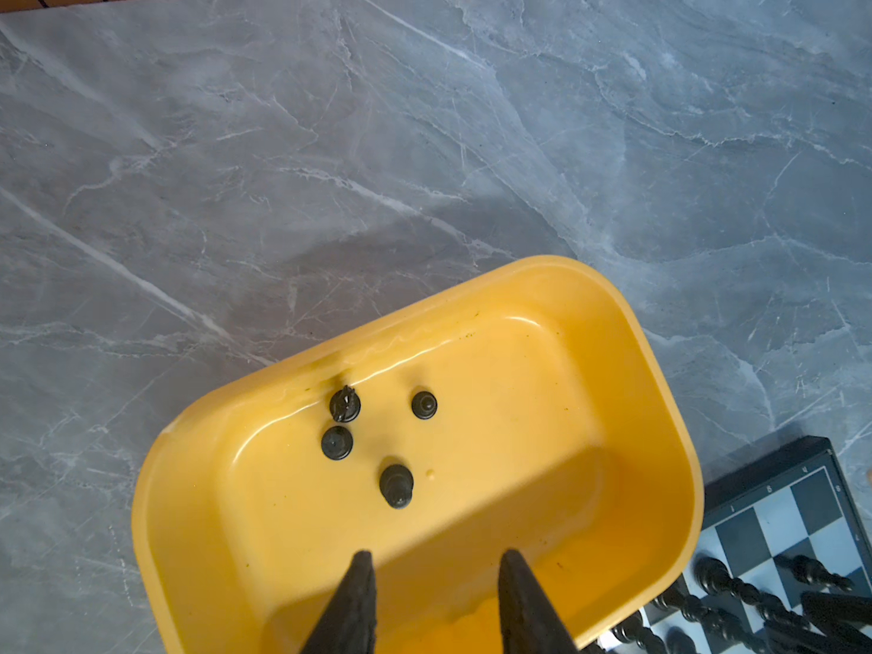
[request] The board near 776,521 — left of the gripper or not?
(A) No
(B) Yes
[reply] A
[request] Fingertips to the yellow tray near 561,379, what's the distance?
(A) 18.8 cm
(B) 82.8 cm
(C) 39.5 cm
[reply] A
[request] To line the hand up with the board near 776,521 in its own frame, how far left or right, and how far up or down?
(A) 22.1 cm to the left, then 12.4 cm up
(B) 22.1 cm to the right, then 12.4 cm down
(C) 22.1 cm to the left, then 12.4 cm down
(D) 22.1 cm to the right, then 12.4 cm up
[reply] B
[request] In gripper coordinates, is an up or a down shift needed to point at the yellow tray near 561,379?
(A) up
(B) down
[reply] B
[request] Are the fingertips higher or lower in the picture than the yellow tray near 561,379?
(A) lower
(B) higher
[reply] A
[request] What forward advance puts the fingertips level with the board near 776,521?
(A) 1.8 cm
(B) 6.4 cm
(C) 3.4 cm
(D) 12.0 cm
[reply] D
